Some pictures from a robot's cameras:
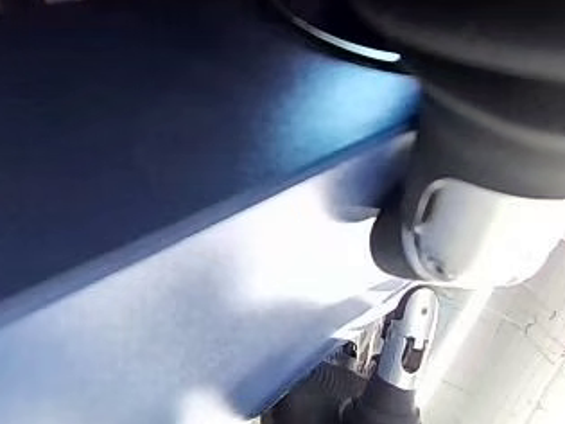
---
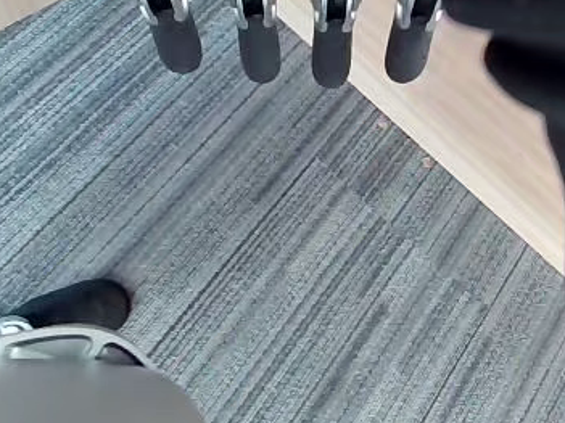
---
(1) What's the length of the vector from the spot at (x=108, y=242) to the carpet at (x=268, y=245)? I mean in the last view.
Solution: 183 mm
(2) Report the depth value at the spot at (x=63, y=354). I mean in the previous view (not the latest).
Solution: 59 mm
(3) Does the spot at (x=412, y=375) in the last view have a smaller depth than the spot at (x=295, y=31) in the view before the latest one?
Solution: No
